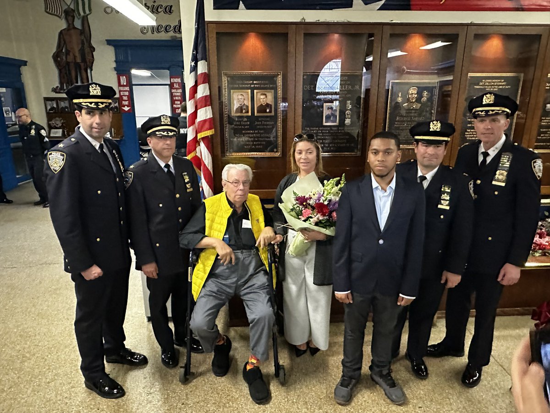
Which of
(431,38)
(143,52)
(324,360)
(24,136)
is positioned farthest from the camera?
(143,52)

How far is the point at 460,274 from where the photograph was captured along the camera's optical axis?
2219 millimetres

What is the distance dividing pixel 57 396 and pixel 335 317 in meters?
2.21

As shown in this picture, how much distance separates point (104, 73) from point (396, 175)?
8785 mm

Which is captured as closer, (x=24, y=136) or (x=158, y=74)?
(x=24, y=136)

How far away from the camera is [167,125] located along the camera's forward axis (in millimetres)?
2260

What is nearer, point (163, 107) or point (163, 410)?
point (163, 410)

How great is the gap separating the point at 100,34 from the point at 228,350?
8.77 m

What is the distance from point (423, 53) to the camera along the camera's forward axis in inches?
129

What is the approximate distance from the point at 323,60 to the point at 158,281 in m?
2.46

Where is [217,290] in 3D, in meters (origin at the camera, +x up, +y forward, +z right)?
(-0.59, 2.39, -0.40)

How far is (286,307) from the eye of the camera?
2.57 metres

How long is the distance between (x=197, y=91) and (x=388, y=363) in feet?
8.95

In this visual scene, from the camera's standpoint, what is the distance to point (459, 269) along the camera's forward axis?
2199 mm

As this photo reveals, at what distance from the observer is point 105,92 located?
2080 mm

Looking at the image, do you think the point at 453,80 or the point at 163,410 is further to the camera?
the point at 453,80

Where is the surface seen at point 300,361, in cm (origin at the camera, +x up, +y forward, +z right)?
(-120, 266, 20)

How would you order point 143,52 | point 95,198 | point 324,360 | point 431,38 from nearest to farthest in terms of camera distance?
point 95,198, point 324,360, point 431,38, point 143,52

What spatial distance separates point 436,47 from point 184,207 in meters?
2.78

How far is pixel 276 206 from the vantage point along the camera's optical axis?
2607 millimetres

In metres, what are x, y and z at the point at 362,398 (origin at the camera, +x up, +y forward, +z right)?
(-1.29, 2.31, 0.59)

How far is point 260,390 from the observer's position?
2.28m

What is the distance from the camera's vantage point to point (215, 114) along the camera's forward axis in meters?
3.25
